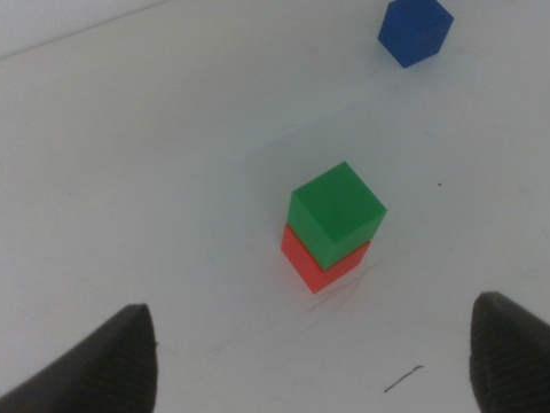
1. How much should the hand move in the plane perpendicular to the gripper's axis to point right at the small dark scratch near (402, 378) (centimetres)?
right 7.6 / down 19.6
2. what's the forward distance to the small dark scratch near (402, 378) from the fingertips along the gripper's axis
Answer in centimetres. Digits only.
23.0
